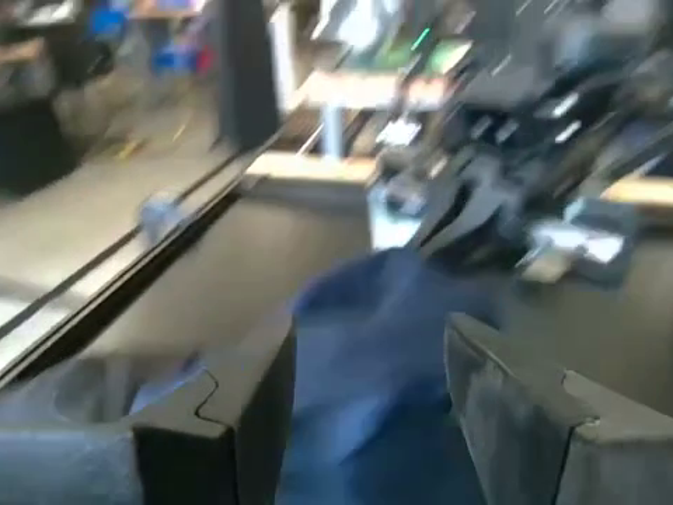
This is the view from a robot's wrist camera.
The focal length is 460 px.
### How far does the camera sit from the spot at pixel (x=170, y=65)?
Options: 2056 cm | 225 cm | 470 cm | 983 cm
470 cm

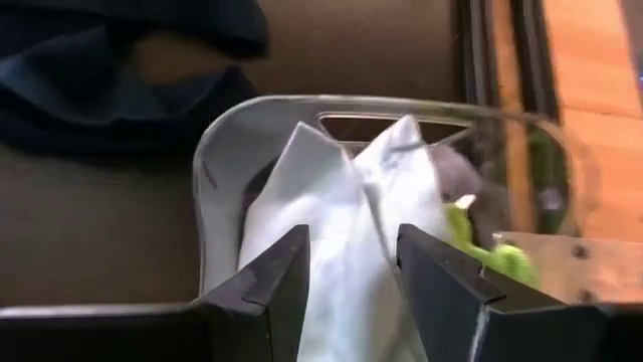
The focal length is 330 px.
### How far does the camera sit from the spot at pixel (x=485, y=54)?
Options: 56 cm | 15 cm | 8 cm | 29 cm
29 cm

